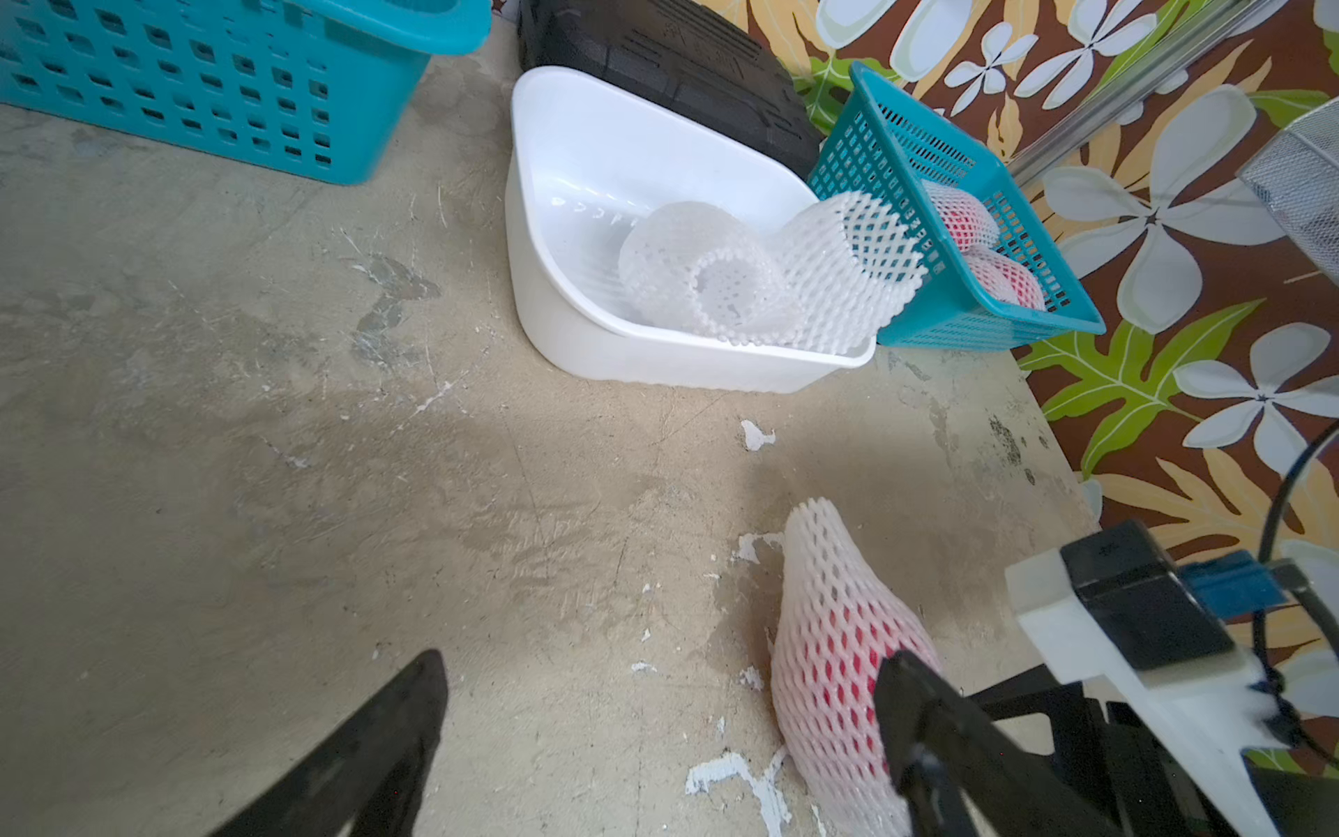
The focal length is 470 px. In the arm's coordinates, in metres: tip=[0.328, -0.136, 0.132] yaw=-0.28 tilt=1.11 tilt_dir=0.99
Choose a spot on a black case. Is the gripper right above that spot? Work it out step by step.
Black case: at (662, 47)
Going straight down, the gripper lands at: (508, 702)
Error right in the image ~ 0.021 m
Error up in the image ~ 0.363 m
Image right, in the arm's axes = (cos(yaw), sin(yaw)) = (cos(-0.28), sin(-0.28)) = (0.961, -0.276)
Image up, in the arm's axes = (-sin(yaw), cos(yaw)) = (0.276, 0.961)
Move = error right * image right + error up * image up = 0.021 * (0.961, -0.276) + 0.363 * (0.276, 0.961) = (0.120, 0.343) m
Target = tip + move = (0.328, -0.136) + (0.120, 0.343) = (0.448, 0.207) m
Length of the move = sqrt(0.120**2 + 0.343**2) = 0.363 m
Lined up (within 0.02 m)? 0.363 >= 0.02, so no
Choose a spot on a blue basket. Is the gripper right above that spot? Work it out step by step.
Blue basket: at (267, 82)
Going straight down, the gripper lands at: (508, 702)
Error right in the image ~ -0.136 m
Error up in the image ~ 0.180 m
Image right, in the arm's axes = (cos(yaw), sin(yaw)) = (cos(-0.28), sin(-0.28)) = (0.961, -0.276)
Image up, in the arm's axes = (-sin(yaw), cos(yaw)) = (0.276, 0.961)
Move = error right * image right + error up * image up = -0.136 * (0.961, -0.276) + 0.180 * (0.276, 0.961) = (-0.081, 0.211) m
Target = tip + move = (0.328, -0.136) + (-0.081, 0.211) = (0.247, 0.075) m
Length of the move = sqrt((-0.081)**2 + 0.211**2) = 0.226 m
Lined up (within 0.02 m)? 0.226 >= 0.02, so no
